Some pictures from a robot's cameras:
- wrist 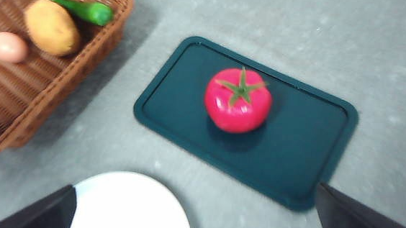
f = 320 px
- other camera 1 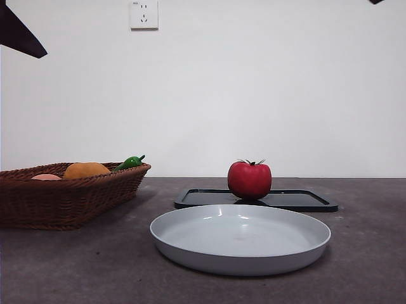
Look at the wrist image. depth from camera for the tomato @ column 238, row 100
approximately 0.369 m
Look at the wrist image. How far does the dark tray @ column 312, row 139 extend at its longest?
approximately 0.266 m
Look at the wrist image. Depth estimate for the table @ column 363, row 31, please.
approximately 0.476 m
